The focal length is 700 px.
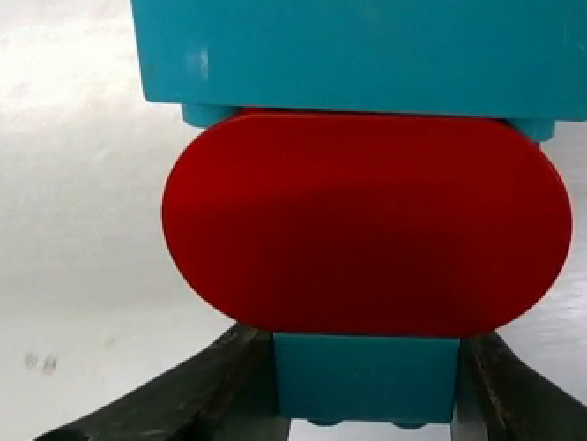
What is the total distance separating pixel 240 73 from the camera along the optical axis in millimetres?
100

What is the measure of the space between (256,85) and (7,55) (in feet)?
0.386

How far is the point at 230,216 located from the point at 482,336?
4.7 cm

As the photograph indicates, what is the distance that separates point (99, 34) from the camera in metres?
0.191

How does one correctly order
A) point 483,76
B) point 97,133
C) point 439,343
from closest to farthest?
point 483,76 → point 439,343 → point 97,133

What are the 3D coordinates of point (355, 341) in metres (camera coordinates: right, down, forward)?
(0.011, 0.021, 0.120)

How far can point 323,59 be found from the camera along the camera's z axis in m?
0.097

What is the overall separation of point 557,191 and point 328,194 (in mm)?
35

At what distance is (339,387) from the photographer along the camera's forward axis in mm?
125

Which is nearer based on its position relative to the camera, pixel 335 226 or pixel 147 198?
pixel 335 226

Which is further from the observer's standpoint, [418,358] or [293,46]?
[418,358]

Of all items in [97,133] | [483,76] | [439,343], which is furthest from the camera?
[97,133]

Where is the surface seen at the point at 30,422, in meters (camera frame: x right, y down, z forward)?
(-0.076, 0.059, 0.214)

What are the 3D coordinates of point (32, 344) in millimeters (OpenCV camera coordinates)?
(-74, 36, 209)

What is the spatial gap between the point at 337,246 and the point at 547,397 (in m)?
0.039

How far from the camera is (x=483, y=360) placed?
10.3cm

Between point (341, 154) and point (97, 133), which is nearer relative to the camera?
point (341, 154)

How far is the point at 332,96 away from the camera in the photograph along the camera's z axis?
99 millimetres

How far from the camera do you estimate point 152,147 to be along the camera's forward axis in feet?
0.644

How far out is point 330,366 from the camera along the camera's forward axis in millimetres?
123

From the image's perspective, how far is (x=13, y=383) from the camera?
212mm

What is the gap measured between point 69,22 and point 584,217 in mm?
152
